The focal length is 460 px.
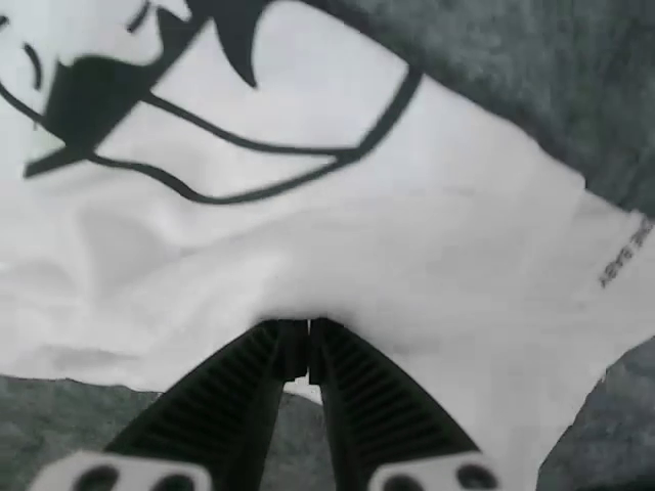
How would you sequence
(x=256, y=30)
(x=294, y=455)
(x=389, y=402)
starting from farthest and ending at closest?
(x=294, y=455) > (x=256, y=30) > (x=389, y=402)

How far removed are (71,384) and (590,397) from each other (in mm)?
188

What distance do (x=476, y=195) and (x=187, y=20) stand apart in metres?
0.093

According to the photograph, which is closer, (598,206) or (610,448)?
(598,206)

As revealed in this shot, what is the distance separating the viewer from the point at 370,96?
0.420 ft

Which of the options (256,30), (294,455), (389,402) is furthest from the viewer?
(294,455)

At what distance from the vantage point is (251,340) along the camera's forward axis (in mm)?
115

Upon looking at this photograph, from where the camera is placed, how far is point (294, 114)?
0.422 ft

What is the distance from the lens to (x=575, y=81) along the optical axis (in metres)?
0.135

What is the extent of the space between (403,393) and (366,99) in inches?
3.07

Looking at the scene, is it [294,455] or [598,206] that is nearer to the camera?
[598,206]

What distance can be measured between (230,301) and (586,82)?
122mm

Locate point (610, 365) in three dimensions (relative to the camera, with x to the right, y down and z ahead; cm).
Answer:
(10.0, 4.4, 16.9)

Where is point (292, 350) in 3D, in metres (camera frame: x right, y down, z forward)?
(-0.012, 0.027, 0.121)

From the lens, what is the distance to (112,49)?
0.123 metres

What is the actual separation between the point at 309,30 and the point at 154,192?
6.1 centimetres

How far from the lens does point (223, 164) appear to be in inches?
4.90

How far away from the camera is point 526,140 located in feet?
0.442

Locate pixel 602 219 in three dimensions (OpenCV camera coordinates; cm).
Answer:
(8.3, -0.8, 14.4)

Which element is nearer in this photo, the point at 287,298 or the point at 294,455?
the point at 287,298

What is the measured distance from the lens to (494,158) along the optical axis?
5.30 inches

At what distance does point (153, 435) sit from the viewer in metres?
0.084
